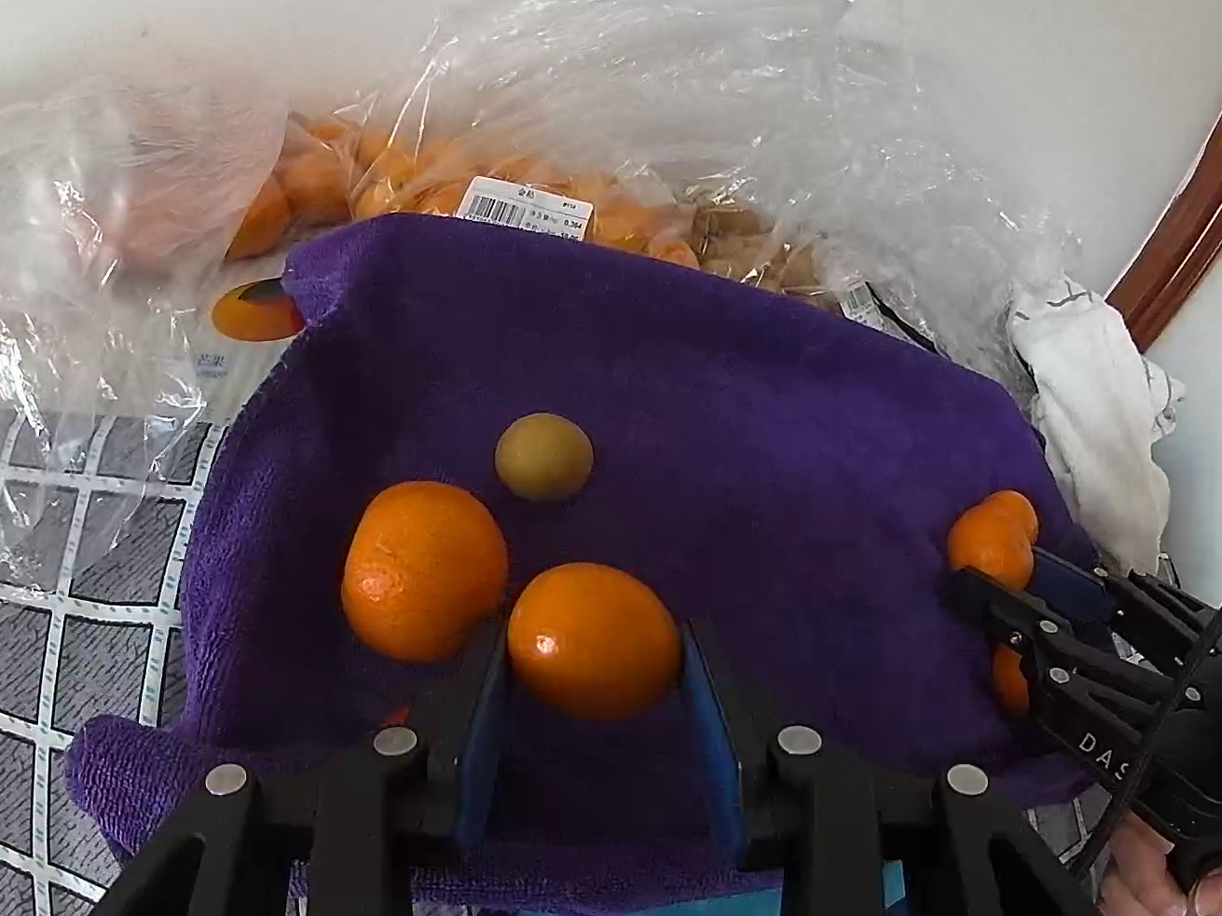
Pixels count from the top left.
<question>How wide do my fingers need to spread to hold the mandarin?
1. 0.034 meters
2. 0.024 meters
3. 0.072 meters
4. 0.050 meters</question>
<answer>1</answer>
<question>How wide do my fingers need to spread to hold the small greenish-brown round fruit?
1. 0.029 meters
2. 0.017 meters
3. 0.049 meters</question>
<answer>1</answer>
<question>Next: the mandarin or the small greenish-brown round fruit, which is closer to the camera?
1. the mandarin
2. the small greenish-brown round fruit</question>
<answer>1</answer>
<question>I want to know how far the purple towel is from the camera.
1. 0.097 meters
2. 0.144 meters
3. 0.214 meters
4. 0.319 meters</question>
<answer>3</answer>
